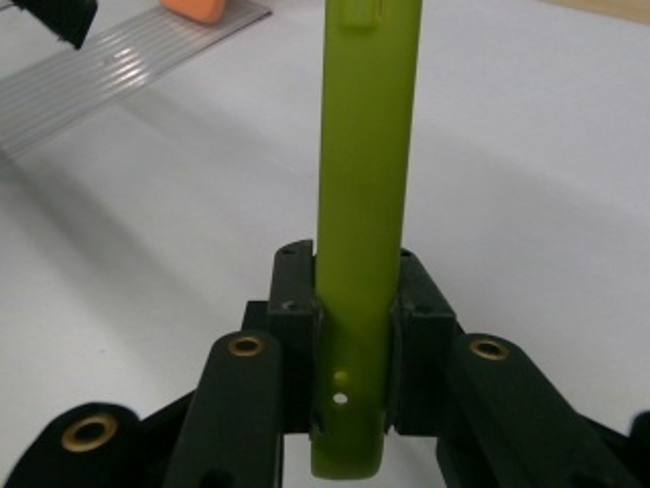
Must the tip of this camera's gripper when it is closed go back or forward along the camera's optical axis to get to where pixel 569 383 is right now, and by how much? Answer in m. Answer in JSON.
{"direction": "forward", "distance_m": 0.043}

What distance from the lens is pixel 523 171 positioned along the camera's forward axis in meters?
0.218

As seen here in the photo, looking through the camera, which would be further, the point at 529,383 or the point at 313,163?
the point at 313,163

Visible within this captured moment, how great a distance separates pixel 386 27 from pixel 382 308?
0.047 m

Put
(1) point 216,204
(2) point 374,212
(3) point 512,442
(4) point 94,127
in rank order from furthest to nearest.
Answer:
(4) point 94,127 > (1) point 216,204 > (2) point 374,212 > (3) point 512,442

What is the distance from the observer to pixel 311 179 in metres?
0.224

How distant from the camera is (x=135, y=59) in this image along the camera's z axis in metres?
0.310

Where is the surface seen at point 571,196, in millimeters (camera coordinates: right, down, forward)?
(112, -22, 207)

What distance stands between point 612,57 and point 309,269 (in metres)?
0.274

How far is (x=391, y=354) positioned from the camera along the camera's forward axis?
84mm

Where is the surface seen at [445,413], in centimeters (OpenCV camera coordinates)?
(2.0, 2.8, 7.4)

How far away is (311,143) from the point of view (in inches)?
9.48

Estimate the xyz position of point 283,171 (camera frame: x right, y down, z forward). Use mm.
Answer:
(-22, -37, 229)

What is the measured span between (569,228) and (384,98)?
157mm

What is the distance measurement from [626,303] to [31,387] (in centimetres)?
23.1

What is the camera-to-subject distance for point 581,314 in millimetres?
171

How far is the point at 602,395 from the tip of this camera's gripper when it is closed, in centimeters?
10.8

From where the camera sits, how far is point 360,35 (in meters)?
0.070

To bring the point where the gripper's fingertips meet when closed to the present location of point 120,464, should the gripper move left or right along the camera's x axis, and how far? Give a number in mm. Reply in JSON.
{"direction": "left", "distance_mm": 26}

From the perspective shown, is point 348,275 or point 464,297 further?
point 464,297

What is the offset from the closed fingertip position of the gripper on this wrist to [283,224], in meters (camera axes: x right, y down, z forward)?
(-0.022, -0.018, 0.094)

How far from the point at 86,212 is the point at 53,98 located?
0.399 ft

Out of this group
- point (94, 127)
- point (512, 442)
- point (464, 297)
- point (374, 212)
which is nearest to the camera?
point (512, 442)

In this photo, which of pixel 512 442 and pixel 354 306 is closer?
pixel 512 442

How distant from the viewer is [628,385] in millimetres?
154

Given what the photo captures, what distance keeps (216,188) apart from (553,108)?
0.186m

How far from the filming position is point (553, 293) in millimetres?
177
